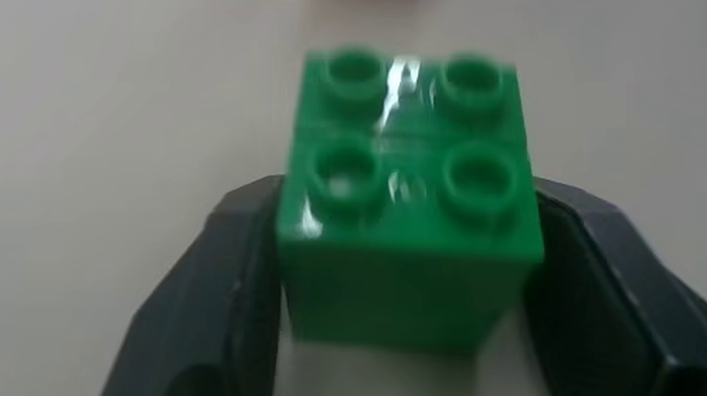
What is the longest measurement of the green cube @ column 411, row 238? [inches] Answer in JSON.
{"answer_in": 1.8}

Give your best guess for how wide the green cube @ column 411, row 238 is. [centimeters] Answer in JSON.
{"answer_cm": 3.3}

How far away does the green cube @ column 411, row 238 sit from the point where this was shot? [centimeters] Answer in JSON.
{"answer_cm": 7.0}

